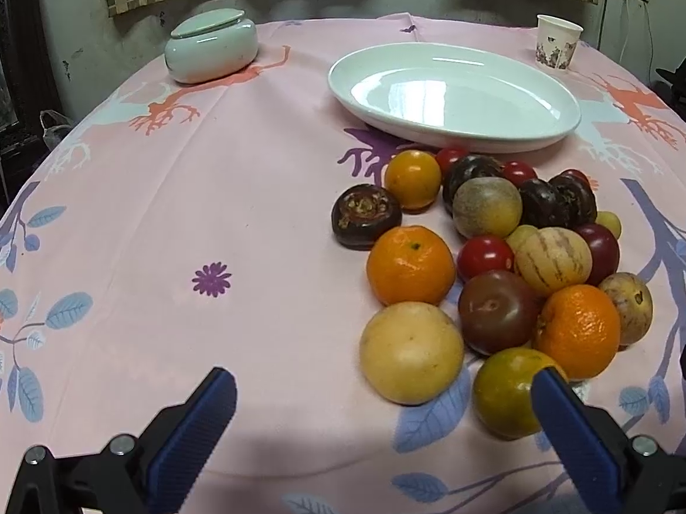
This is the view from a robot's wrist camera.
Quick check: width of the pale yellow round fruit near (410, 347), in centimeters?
4.4 centimeters
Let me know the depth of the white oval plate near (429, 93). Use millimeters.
352 millimeters
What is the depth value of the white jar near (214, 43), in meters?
0.364 meters
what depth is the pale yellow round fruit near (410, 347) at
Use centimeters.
14.3 centimeters
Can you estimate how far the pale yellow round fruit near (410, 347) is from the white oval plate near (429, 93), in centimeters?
30.5 centimeters
